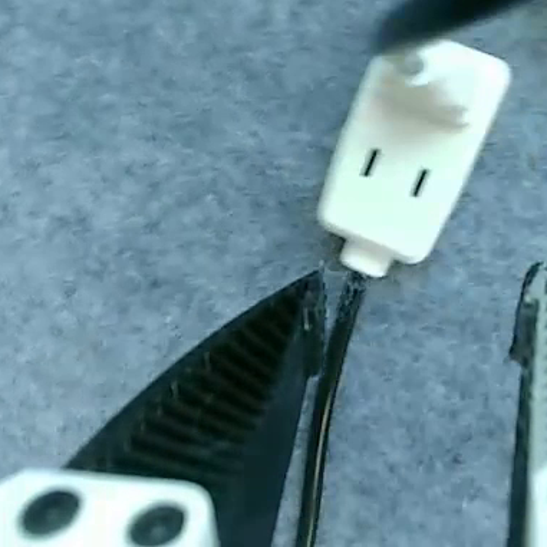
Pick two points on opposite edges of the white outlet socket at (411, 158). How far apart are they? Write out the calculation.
Real size ≈ 2.9 cm
Opposite edges: (342, 129), (465, 181)
Apparent size = √((465 - 342)² + (181 - 129)²) = 134 px
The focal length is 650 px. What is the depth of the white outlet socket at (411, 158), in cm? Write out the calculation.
Distance from the camera = focal length × real size / apparent size = 650 × 2.9 / 134 = 14.1 cm
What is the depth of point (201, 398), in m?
0.095
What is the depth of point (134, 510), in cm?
7.2
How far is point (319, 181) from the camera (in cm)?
16.3
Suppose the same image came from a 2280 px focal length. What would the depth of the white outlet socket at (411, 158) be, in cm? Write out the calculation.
Distance from the camera = focal length × real size / apparent size = 2280 × 2.9 / 134 = 49.3 cm
